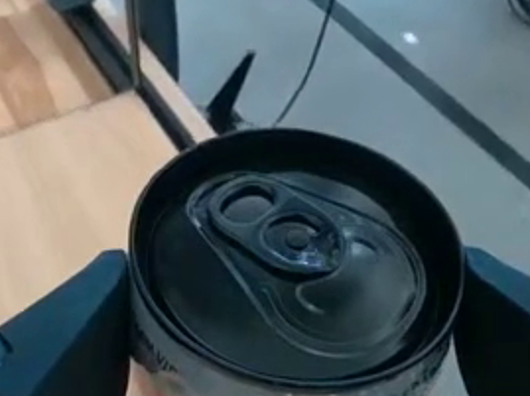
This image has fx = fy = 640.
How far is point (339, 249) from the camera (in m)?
0.102
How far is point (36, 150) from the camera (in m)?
0.338
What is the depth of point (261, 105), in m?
1.702
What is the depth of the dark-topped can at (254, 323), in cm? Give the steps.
Physical size ≈ 4.6 cm
Endpoints: (136, 323), (452, 323)
Apparent size = 452 − 136 = 316 px
Depth = focal length × physical size ÷ apparent size = 640 × 4.6 ÷ 316 = 9.3 cm
